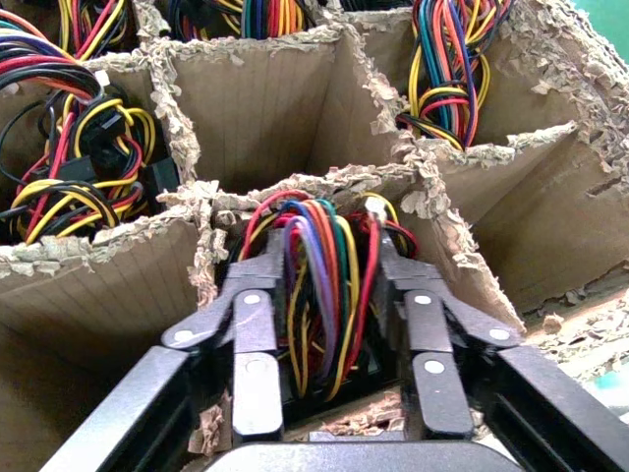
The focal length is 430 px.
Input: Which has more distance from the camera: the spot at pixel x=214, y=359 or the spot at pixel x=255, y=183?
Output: The spot at pixel x=255, y=183 is the farther one.
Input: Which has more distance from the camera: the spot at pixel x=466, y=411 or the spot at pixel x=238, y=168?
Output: The spot at pixel x=238, y=168 is the farther one.
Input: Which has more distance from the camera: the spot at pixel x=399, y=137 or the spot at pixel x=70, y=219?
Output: The spot at pixel x=399, y=137 is the farther one.
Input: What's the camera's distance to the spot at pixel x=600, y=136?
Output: About 8.0 inches.
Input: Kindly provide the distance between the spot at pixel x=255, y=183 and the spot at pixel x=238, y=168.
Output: It comes to 0.9 inches.
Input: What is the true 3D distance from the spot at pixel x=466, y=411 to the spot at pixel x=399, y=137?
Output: Somewhere around 5.4 inches.
